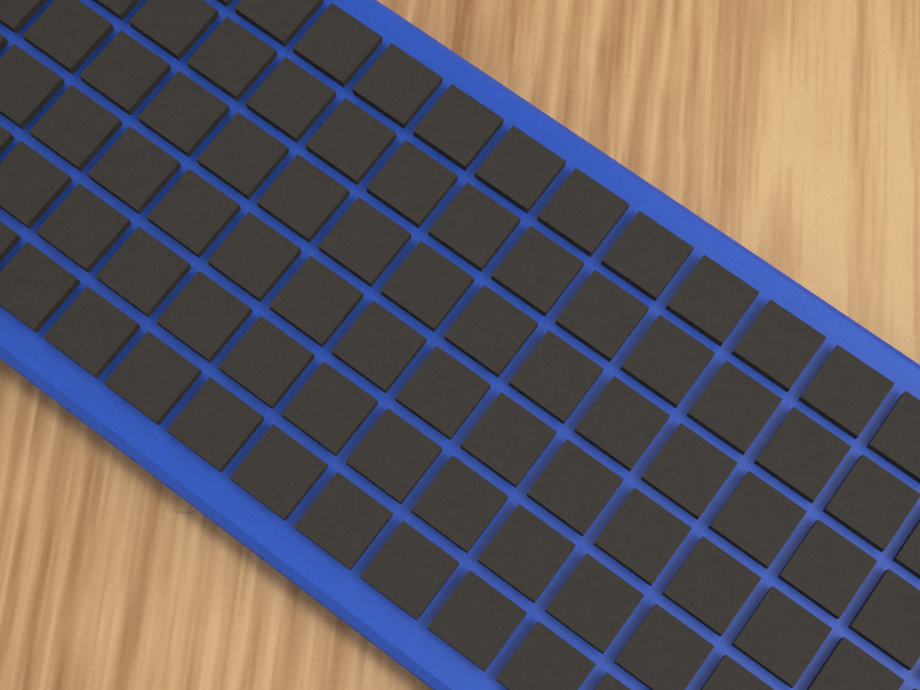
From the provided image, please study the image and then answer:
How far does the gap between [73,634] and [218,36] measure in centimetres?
15.1

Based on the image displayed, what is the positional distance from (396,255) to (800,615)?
12.7 centimetres

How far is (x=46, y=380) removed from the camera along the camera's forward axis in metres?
0.36

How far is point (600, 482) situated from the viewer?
1.148 feet

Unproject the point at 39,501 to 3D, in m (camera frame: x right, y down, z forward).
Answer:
(-0.101, 0.038, 0.365)

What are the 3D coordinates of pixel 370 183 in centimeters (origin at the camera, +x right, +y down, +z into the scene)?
(-2.2, -4.0, 37.2)

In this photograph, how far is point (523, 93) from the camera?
39.8 centimetres

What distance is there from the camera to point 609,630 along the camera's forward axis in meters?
0.34

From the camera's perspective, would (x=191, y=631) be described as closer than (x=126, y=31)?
Yes

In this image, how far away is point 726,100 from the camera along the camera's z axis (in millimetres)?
397

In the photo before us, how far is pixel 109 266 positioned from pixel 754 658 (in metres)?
0.18

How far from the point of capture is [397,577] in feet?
1.13

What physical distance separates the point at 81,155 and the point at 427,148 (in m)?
0.09

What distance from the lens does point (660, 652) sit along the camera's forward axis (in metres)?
0.34

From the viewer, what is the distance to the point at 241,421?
35.4 centimetres

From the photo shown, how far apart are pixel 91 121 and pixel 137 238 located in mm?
34

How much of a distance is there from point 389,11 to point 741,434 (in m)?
0.14

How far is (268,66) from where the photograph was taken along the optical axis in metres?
0.38

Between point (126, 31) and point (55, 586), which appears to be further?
point (126, 31)

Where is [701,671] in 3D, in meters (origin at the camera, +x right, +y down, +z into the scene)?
(0.054, 0.073, 0.340)
